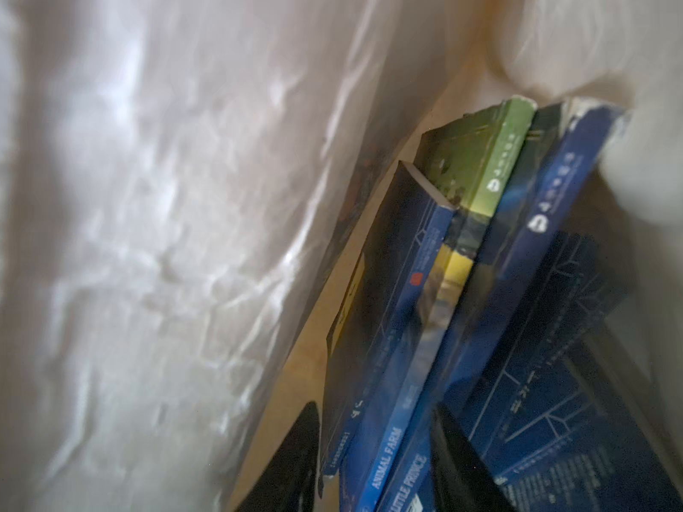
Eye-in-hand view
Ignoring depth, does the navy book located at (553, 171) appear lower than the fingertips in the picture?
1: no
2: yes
1
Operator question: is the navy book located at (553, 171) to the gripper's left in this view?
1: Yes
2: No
2
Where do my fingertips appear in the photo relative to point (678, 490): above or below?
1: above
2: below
1
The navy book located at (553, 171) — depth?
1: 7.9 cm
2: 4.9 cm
1
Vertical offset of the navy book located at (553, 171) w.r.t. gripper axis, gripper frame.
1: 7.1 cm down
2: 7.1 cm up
2
